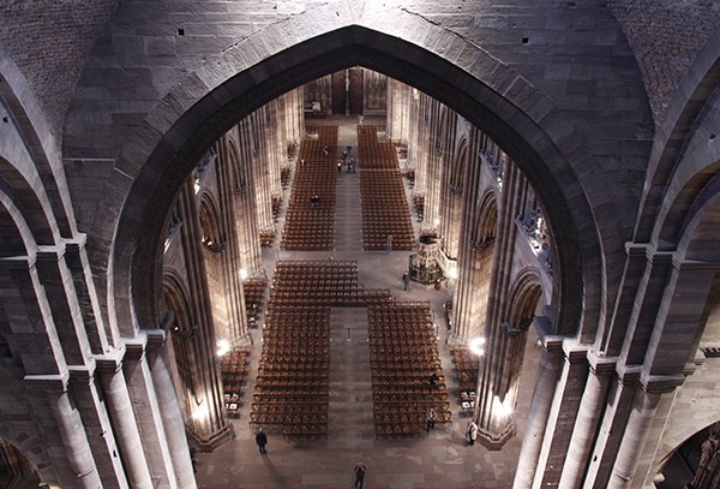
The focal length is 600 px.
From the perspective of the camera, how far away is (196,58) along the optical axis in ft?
35.2

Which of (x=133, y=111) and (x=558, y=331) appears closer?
(x=133, y=111)

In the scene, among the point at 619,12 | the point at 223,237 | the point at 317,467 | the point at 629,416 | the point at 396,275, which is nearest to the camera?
the point at 619,12

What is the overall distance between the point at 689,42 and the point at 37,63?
10.4m

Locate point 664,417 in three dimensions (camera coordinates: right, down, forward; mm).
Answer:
(6442, 3659, 12711)

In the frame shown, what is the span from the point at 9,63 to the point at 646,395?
12851 mm

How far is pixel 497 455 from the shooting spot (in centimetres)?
2045

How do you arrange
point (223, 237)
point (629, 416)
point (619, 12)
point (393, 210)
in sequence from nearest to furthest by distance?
point (619, 12) → point (629, 416) → point (223, 237) → point (393, 210)

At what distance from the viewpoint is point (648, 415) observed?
488 inches

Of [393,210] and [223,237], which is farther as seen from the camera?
[393,210]

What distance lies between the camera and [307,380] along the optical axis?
2350 cm

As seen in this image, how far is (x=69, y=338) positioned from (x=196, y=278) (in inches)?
302

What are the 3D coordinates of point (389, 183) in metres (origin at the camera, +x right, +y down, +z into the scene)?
(2.13, -4.44, 43.50)

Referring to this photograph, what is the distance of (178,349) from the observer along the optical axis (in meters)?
19.3

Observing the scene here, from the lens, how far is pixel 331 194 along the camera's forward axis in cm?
4166

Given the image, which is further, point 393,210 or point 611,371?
point 393,210

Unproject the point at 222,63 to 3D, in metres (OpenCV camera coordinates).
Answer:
(-2.46, -3.25, 10.76)

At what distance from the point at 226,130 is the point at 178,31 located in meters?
1.97

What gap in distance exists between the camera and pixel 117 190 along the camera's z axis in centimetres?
1107

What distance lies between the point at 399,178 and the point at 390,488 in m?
28.4

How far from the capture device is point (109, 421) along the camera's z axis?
12.6 metres

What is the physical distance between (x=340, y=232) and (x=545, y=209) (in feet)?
83.2

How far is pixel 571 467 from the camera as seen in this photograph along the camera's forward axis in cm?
1388
